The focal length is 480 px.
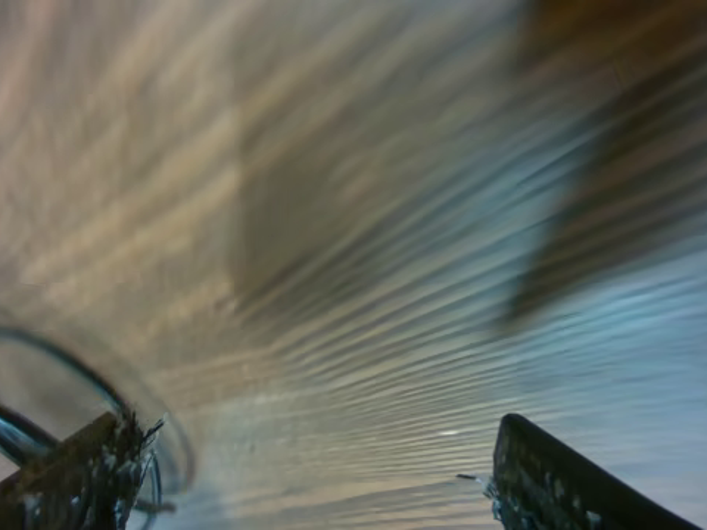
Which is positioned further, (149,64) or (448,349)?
(448,349)

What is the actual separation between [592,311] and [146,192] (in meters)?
0.099

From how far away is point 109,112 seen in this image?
9.7 cm

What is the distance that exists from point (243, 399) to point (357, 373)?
0.171 ft

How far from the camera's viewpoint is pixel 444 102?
0.250 feet

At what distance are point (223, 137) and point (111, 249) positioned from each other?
0.192 feet

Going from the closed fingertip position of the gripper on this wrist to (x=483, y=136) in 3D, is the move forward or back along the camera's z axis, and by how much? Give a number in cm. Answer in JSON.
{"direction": "back", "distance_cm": 1.7}

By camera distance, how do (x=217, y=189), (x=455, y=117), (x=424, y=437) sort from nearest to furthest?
(x=455, y=117), (x=217, y=189), (x=424, y=437)

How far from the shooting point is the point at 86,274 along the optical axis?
0.141 meters

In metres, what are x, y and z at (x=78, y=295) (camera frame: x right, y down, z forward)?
(-0.090, 0.010, 0.151)

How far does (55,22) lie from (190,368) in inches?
4.29

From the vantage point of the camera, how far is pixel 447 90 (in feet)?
0.246

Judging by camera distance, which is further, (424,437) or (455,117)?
(424,437)

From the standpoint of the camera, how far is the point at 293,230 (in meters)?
0.104

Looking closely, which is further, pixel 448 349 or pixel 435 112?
pixel 448 349

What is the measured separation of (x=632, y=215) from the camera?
0.079 metres

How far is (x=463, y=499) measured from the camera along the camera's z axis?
0.159m

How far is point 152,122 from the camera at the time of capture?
9.6cm

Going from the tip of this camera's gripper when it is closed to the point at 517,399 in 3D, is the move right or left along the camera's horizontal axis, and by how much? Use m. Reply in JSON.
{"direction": "right", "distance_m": 0.045}

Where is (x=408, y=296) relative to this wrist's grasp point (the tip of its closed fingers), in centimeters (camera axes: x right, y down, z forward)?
(1.8, -2.7, 1.1)

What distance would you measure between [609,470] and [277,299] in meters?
0.094

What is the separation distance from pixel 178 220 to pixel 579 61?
88 millimetres

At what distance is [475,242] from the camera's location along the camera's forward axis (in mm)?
92

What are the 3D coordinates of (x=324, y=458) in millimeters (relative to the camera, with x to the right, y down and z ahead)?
(-10, 69, 171)

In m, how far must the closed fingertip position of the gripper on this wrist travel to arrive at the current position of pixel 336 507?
0.121

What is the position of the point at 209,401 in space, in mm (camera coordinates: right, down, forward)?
(-52, 49, 170)

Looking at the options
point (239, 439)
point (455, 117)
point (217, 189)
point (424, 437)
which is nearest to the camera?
point (455, 117)
